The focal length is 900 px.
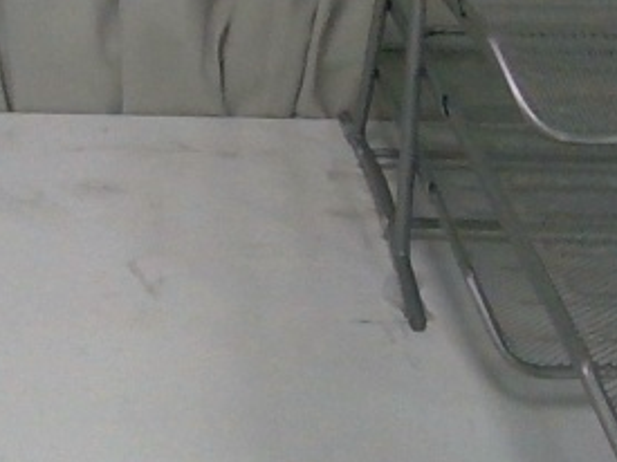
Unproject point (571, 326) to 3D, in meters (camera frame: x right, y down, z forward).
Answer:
(0.100, 0.036, 0.365)

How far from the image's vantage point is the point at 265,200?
647 millimetres

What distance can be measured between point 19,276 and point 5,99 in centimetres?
23.5

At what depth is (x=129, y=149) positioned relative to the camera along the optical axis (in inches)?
27.20

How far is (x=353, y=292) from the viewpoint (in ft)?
1.845

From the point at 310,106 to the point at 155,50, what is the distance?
0.140 meters

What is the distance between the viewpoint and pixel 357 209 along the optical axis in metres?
0.645

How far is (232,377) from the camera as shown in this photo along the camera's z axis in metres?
0.487

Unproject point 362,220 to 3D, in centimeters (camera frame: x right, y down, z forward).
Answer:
(3.6, -0.7, 63.4)

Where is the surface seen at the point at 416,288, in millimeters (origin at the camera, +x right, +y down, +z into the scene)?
(63, 34, 561)

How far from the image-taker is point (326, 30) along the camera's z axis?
705 millimetres

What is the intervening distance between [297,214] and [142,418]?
22.1 centimetres

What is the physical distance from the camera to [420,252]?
606mm

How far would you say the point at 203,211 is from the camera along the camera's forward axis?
24.58 inches

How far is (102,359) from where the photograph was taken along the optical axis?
1.599 feet
